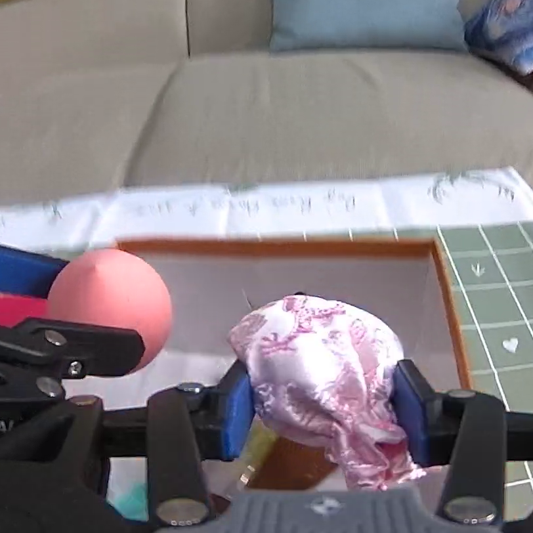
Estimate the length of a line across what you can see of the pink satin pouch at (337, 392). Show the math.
Physical span ≈ 3.5 cm
Edges: (263, 421), (392, 372)
Span in pixels = √((392 − 263)² + (421 − 372)²) = 138 px
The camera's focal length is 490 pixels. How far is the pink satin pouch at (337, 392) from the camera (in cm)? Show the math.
Depth = focal length × physical span ÷ span in pixels = 490 × 3.5 ÷ 138 = 12.4 cm
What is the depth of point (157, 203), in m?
0.55
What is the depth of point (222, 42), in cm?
108.7
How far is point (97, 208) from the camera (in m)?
0.55
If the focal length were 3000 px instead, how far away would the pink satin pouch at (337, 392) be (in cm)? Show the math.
Depth = focal length × physical span ÷ span in pixels = 3000 × 3.5 ÷ 138 = 76.1 cm
